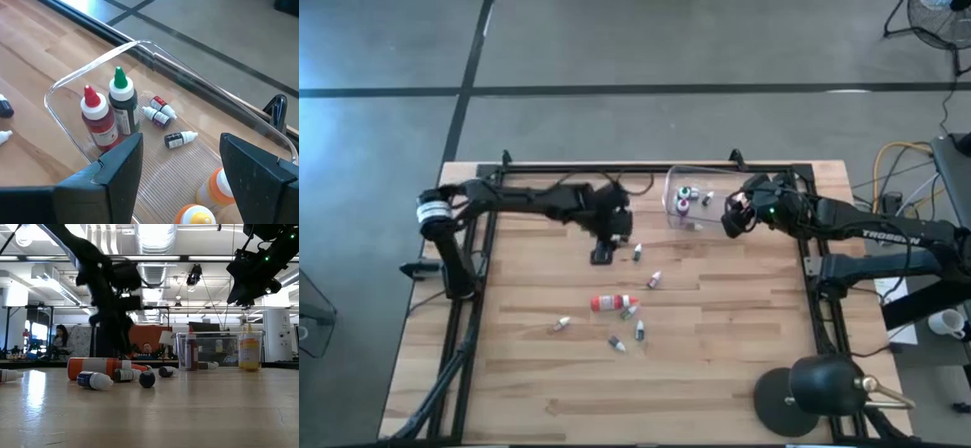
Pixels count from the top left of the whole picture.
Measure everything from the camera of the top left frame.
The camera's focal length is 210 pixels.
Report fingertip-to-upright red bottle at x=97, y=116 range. around 14.1 centimetres
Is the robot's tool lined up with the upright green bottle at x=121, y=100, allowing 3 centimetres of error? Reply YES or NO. NO
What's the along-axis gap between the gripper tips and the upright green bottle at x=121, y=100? around 13.3 centimetres
